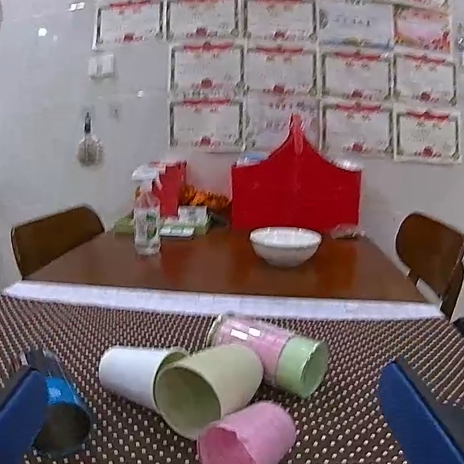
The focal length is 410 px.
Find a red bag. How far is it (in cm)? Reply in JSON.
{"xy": [295, 200], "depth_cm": 125.0}
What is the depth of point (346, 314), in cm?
65.3
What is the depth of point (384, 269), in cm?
89.5
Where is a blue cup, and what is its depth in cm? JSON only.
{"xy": [61, 412], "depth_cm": 34.5}
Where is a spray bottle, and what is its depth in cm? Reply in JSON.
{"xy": [147, 226], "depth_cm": 101.6}
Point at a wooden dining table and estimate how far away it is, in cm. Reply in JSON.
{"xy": [226, 266], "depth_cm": 92.4}
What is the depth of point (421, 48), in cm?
124.2
